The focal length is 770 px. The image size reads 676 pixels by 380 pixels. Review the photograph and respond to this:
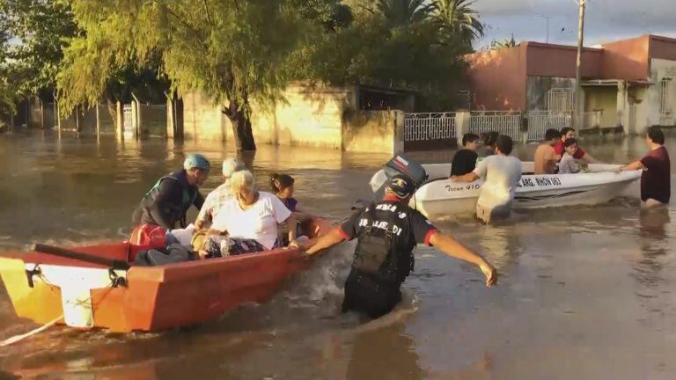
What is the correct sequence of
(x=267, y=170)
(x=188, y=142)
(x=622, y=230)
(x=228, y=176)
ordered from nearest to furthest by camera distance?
(x=228, y=176)
(x=622, y=230)
(x=267, y=170)
(x=188, y=142)

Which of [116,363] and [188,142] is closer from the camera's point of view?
[116,363]

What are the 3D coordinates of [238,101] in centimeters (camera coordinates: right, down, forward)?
(-293, -259, 2258)

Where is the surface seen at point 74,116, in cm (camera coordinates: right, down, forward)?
(-1391, -388, 4069)

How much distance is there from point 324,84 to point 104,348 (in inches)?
838

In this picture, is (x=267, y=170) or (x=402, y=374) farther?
(x=267, y=170)

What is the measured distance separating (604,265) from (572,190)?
13.1 feet

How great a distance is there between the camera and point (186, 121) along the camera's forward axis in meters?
32.8

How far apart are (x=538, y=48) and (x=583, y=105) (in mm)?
4655

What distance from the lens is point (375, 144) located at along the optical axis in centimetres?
2477

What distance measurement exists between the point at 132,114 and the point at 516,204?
26.2 m

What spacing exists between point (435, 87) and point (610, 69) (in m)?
11.9

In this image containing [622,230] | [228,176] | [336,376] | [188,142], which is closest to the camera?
[336,376]

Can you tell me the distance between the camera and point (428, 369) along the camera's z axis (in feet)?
17.0

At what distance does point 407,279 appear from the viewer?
7.75m

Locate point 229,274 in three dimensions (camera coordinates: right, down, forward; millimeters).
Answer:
(-826, 639, 5859)

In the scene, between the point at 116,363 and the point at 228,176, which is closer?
the point at 116,363

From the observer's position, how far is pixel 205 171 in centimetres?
711

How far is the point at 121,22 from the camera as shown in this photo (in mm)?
21469

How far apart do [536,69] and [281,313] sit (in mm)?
26754

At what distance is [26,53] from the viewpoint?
34625 mm

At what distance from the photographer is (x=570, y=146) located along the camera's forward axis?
12.6 meters

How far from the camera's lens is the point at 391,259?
5707 mm
